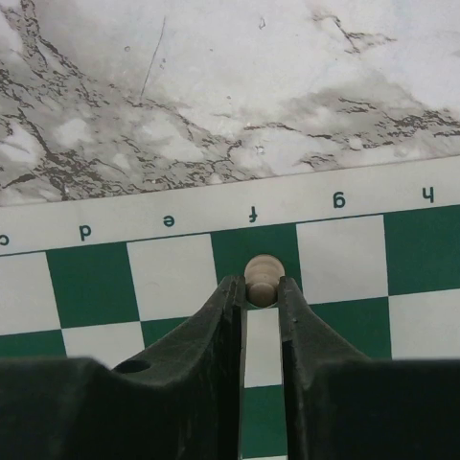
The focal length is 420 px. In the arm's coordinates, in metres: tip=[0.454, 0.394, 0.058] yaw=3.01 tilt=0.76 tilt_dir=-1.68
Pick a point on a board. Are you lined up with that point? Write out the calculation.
Board: pixel (67, 278)
Spot straight below the gripper: (264, 279)
Error right in the image ≈ -0.090 m
Error up in the image ≈ -0.005 m
Image right, in the arm's axes = (cos(yaw), sin(yaw)) = (cos(3.01), sin(3.01)) = (-0.991, 0.131)
Image up, in the arm's axes = (-sin(yaw), cos(yaw)) = (-0.131, -0.991)
Move = error right × image right + error up × image up = -0.090 × (-0.991, 0.131) + (-0.005) × (-0.131, -0.991) = (0.090, -0.007) m
Target = tip + move = (0.454, 0.394) + (0.090, -0.007) = (0.544, 0.387) m
Distance to move = √(0.090² + (-0.007)²) = 0.090 m
Lined up (within 0.02 m)? 0.090 ≥ 0.02, so no
